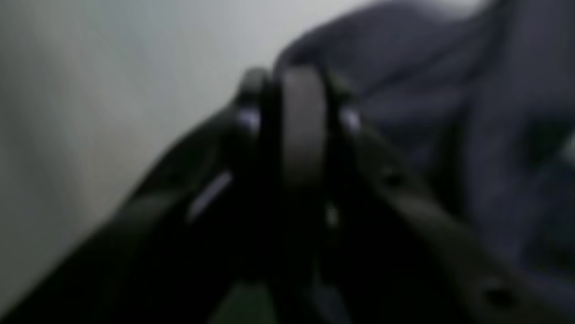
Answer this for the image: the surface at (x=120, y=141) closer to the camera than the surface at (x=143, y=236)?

No

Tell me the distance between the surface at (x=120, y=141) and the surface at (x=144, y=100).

2.0cm

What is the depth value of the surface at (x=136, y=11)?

22.3cm

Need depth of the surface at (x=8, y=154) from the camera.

19.8cm

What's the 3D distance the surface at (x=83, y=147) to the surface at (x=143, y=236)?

14.9cm

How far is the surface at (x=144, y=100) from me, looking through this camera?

21.5cm

